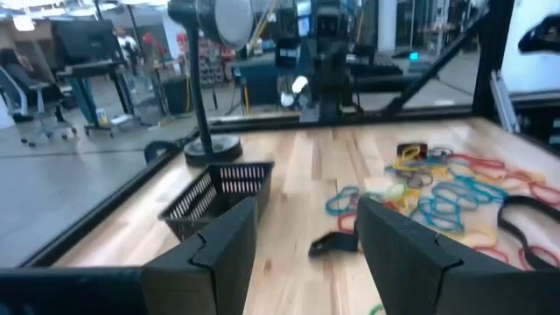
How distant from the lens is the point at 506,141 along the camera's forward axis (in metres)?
0.563

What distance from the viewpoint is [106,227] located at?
44.7 cm

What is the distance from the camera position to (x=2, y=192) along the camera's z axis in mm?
2088

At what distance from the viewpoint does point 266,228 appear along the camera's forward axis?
41.1cm

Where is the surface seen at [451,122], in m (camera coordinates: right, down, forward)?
(0.403, -0.091, 0.670)

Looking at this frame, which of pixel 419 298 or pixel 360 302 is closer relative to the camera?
pixel 419 298

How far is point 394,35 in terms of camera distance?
121.56 inches

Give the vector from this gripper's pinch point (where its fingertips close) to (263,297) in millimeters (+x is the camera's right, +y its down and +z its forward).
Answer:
(-31, 131, 200)

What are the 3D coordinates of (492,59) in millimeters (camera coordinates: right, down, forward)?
(467, -223, 624)

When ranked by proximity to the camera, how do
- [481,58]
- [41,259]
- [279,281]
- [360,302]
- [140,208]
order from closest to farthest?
[360,302] < [279,281] < [41,259] < [140,208] < [481,58]

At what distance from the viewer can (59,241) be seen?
0.394 m

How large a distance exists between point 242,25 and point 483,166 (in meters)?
0.500

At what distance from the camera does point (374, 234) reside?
9.0 cm

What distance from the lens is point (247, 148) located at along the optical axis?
65.8 centimetres

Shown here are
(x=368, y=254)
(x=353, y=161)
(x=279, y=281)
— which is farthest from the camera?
(x=353, y=161)

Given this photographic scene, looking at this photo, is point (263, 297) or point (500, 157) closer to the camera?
point (263, 297)

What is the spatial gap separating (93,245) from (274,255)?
0.271 meters

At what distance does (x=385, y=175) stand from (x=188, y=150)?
1.335 feet

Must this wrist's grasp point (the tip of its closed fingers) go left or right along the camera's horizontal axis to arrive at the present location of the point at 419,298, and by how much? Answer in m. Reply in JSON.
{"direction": "right", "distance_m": 0.022}

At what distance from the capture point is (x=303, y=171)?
54.5cm

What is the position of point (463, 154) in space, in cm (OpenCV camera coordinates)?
(34.3, -1.1, 53.3)

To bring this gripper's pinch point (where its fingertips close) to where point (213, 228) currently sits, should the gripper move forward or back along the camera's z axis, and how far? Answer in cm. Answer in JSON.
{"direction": "back", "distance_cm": 3.3}

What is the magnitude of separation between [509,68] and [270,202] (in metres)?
0.671

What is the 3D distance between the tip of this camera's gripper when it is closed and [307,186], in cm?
38.8

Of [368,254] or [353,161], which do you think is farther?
[353,161]

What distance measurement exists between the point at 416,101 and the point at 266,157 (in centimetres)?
45.6
